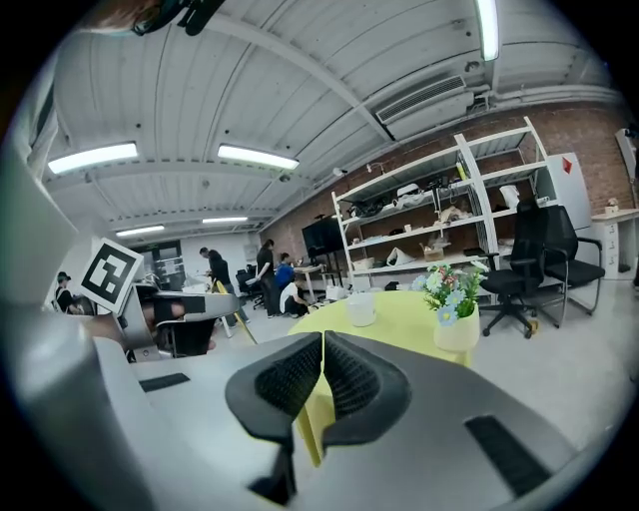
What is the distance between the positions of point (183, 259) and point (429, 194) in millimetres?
7192

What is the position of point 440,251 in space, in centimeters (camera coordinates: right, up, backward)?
(148.7, 7.8, -160.7)

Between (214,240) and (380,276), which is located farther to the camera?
(214,240)

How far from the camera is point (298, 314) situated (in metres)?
2.834

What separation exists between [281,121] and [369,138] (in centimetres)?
177.1

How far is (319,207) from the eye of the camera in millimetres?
3878

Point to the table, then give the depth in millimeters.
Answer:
(398, 324), 450 millimeters

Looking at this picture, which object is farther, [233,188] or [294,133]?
[233,188]

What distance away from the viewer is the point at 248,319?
3220 millimetres

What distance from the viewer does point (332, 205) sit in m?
3.556

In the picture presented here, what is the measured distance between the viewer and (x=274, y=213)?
17.081 ft

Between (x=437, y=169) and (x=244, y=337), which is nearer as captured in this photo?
(x=437, y=169)

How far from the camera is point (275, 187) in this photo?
12.226 ft

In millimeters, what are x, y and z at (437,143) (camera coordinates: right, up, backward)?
(1974, 1942, -1827)

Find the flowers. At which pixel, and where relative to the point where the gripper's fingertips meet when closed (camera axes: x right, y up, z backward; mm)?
[453, 299], offset (268, -32, -131)

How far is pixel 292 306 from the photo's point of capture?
284.1 centimetres

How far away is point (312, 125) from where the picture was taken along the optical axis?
2.006 metres

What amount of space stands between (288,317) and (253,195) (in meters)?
3.380

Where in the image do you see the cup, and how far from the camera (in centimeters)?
(359, 307), 48.7 centimeters

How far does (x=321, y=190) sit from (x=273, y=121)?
2105mm
